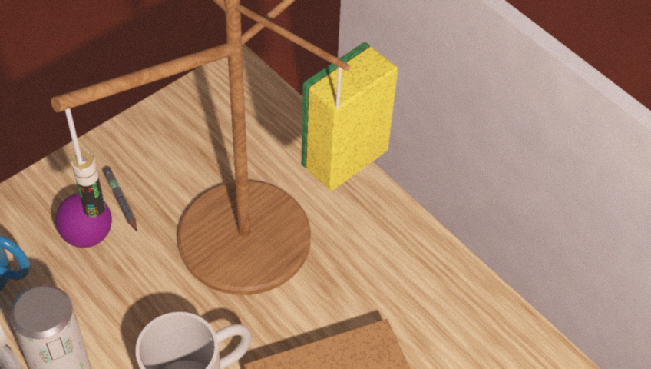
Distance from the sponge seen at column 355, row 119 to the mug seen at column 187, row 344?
0.299 meters.

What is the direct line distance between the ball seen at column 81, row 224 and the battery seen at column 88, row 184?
0.234 meters.

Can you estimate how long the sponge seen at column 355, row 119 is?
0.121 meters.

